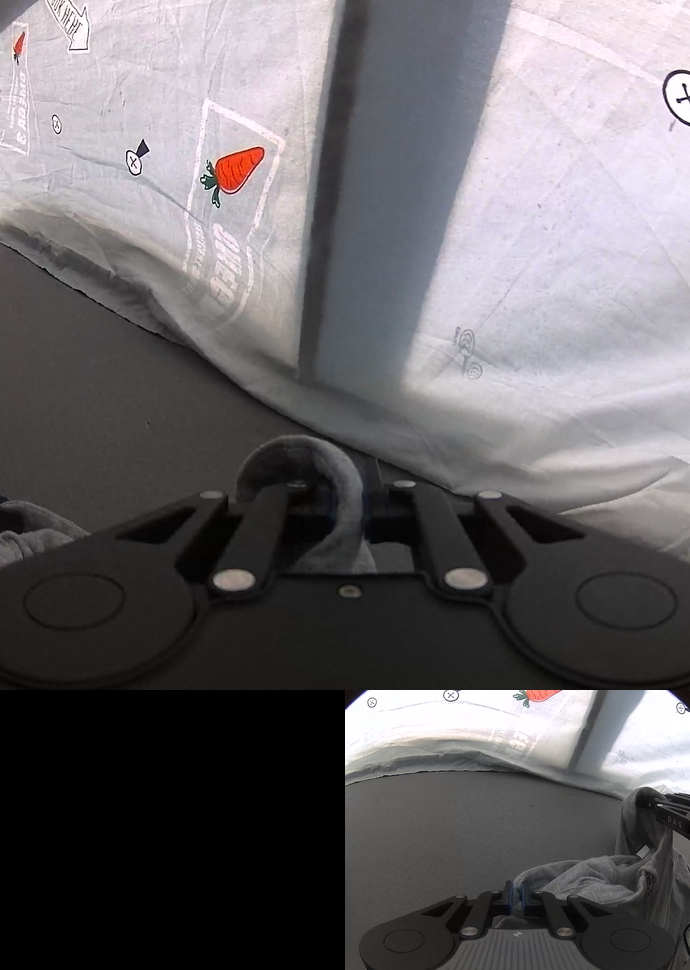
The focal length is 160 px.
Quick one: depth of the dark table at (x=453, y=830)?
Depth: 19.0 centimetres.
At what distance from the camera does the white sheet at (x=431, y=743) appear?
Looks like 23.3 centimetres.
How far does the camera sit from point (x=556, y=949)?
It's about 4.9 centimetres away.
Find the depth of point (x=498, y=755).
It's about 24.7 centimetres away.
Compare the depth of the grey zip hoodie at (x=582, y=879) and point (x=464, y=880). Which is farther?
The farther one is point (x=464, y=880).
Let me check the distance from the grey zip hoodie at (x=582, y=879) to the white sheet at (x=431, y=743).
Looks like 33.5 centimetres.
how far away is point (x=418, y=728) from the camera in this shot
About 20.1 centimetres.
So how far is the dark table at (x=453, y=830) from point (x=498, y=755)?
Roughly 15.8 centimetres in a straight line.
